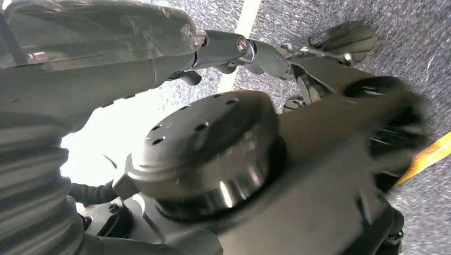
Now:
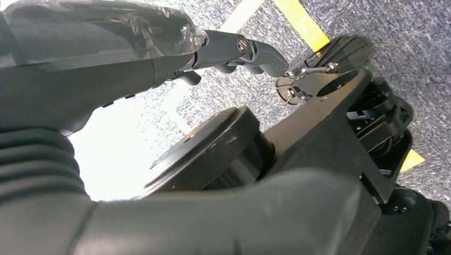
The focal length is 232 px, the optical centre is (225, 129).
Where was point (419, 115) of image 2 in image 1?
hidden
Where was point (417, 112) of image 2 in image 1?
hidden
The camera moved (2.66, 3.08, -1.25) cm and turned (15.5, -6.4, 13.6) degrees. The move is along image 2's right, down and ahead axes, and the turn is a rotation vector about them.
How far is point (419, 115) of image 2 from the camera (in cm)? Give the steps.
Match in image 1: hidden, so can't triangulate
Depth ≈ 54.6 cm
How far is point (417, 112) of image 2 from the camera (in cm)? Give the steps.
Match in image 1: hidden, so can't triangulate
Depth ≈ 54.4 cm
